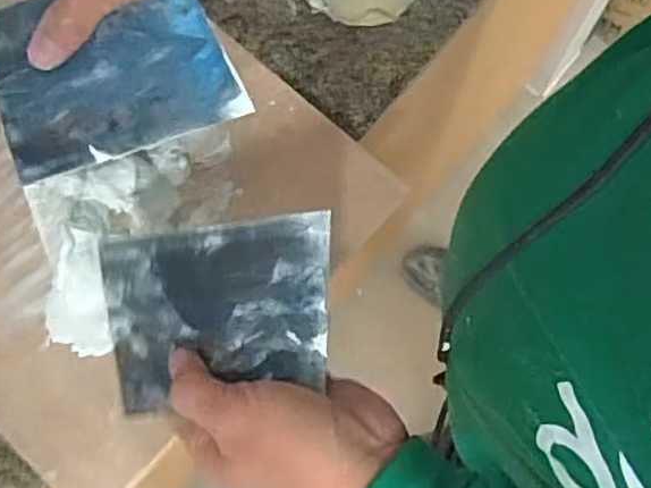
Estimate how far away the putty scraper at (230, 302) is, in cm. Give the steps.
Edges: (110, 330), (328, 299)
Real size ~ 12.1 cm
Size in pixels = sqrt((328 - 110)**2 + (330 - 299)**2) = 220 px
Focal length ~ 710 px
Depth = focal length * real size / size in pixels = 710 * 12.1 / 220 = 39.0 cm
